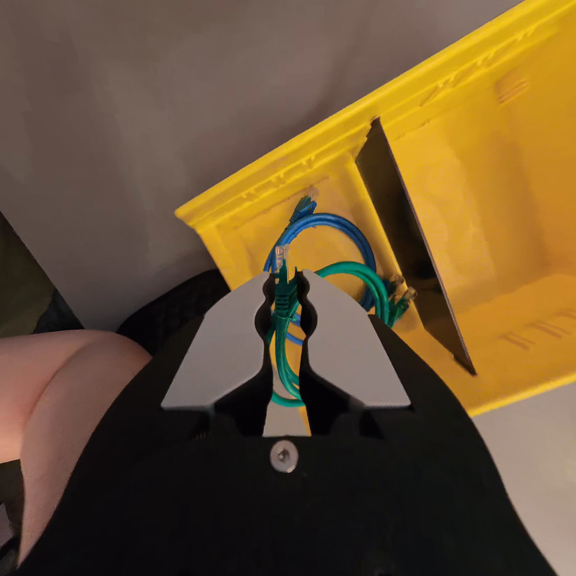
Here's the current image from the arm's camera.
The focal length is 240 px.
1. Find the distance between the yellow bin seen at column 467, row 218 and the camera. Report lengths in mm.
235
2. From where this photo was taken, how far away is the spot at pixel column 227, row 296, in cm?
10.7
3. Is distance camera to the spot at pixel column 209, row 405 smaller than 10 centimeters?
yes
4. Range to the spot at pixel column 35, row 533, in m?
0.135
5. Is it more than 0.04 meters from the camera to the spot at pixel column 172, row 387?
yes
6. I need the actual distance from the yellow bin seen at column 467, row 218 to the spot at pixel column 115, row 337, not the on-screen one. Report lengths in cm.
36.7
